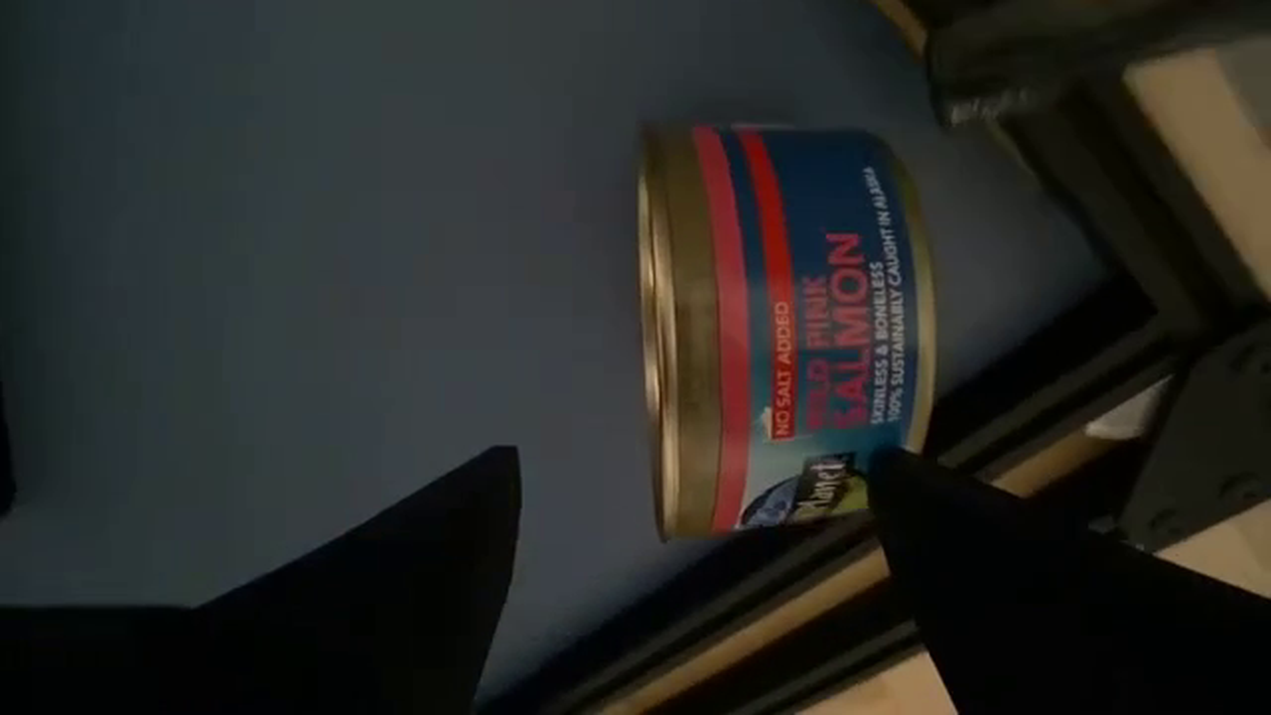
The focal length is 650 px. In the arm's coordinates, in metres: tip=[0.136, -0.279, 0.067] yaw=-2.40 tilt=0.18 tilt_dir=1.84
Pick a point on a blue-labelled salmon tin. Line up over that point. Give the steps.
Blue-labelled salmon tin: pixel (783, 326)
Spot straight below the gripper: (703, 447)
Gap right in the picture ≈ 0.013 m
Gap up in the picture ≈ 0.021 m
Picture right, in the arm's axes = (cos(yaw), sin(yaw)) = (cos(-2.40), sin(-2.40)) = (-0.737, -0.675)
Picture up, in the arm's axes = (-sin(yaw), cos(yaw)) = (0.675, -0.737)
Move = gap right * picture right + gap up * picture up = 0.013 * (-0.737, -0.675) + 0.021 * (0.675, -0.737) = (0.005, -0.024) m
Goal = tip + move = (0.136, -0.279) + (0.005, -0.024) = (0.141, -0.303) m
Length of the move = sqrt(0.005^2 + (-0.024)^2) = 0.025 m
Lined up already (within 0.02 m)? 0.025 >= 0.02, so no
